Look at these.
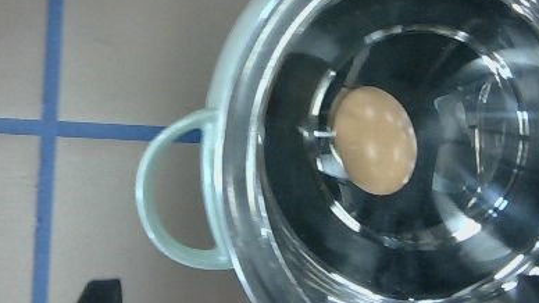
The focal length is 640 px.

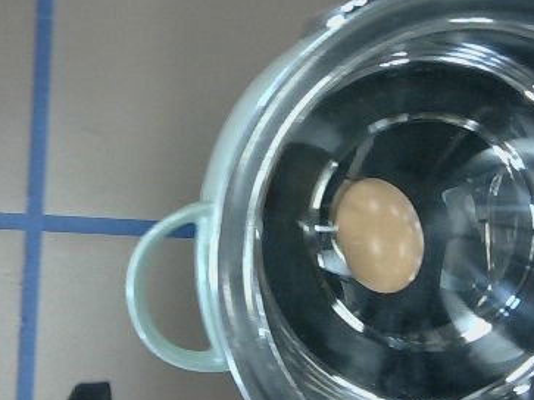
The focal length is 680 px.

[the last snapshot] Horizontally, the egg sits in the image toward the right.
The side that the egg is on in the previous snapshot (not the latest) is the right.
